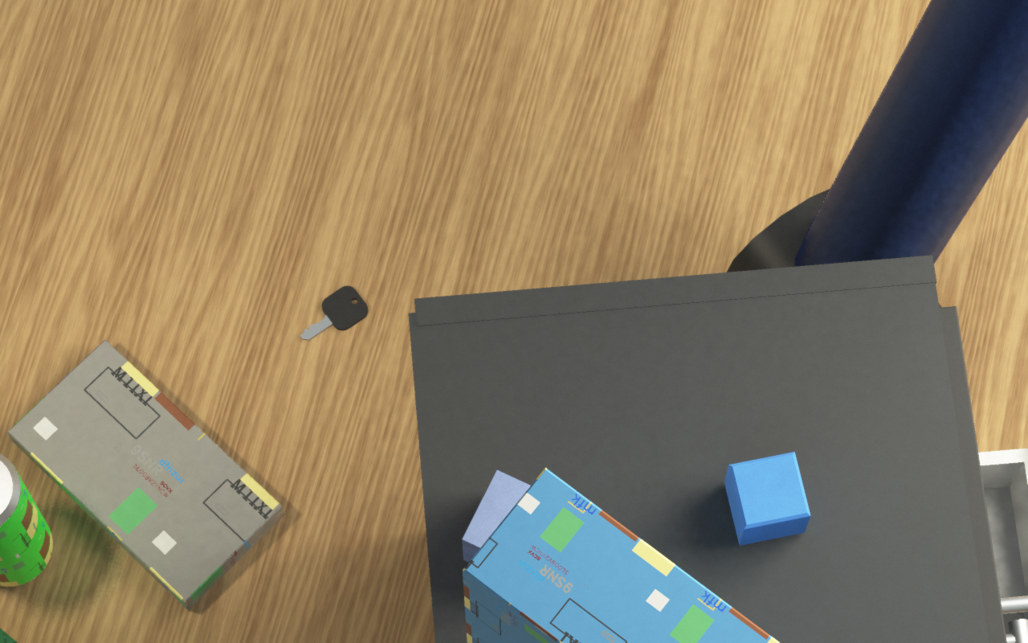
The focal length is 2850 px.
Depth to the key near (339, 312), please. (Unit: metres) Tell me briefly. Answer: 1.87 meters.
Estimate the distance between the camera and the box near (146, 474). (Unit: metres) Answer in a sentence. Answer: Its depth is about 1.81 meters.
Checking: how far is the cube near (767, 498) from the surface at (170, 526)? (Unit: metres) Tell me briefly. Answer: Around 0.56 meters.
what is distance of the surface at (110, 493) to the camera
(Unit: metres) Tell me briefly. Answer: Roughly 1.81 meters from the viewpoint.
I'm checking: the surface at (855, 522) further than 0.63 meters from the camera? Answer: yep
